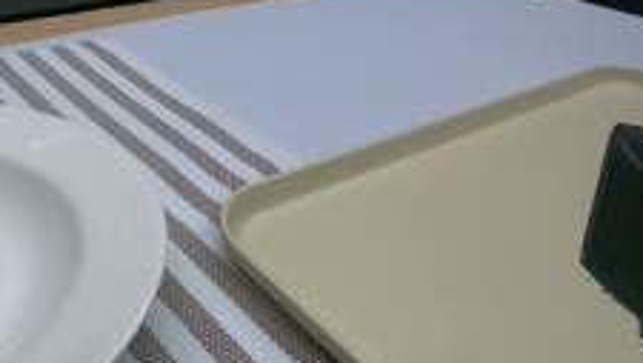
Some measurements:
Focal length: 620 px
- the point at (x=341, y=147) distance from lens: 35.8 centimetres
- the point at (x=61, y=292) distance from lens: 19.9 centimetres
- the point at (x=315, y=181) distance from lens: 30.9 centimetres
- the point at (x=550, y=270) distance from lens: 28.4 centimetres
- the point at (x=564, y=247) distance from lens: 30.1 centimetres
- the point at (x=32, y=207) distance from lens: 23.9 centimetres
